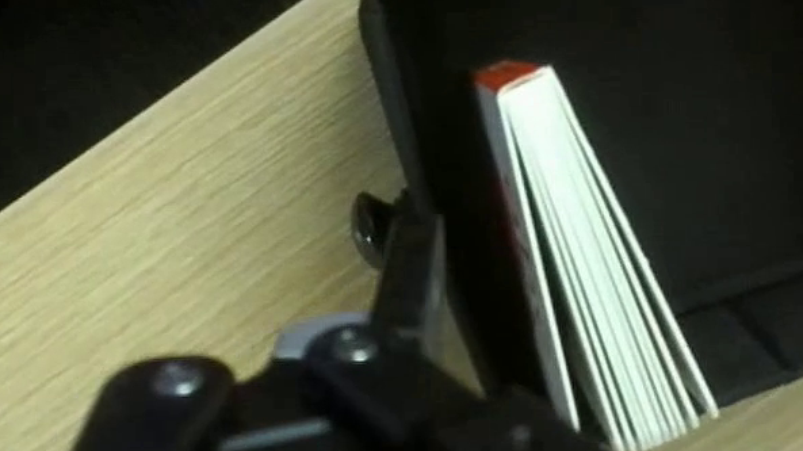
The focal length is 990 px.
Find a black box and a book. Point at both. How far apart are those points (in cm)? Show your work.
Black box: pixel (765, 3), depth: about 32.3 cm
Book: pixel (620, 373), depth: about 22.4 cm
Gap in the image plane: about 11.1 cm
Depth gap = 32.3 - 22.4 = 9.9 cm
Distance = sqrt(gap in the image plane^2 + depth gap^2) = sqrt(11.1^2 + 9.9^2) = 14.9 cm
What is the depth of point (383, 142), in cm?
32.1
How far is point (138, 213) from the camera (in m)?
0.317
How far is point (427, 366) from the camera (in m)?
0.113
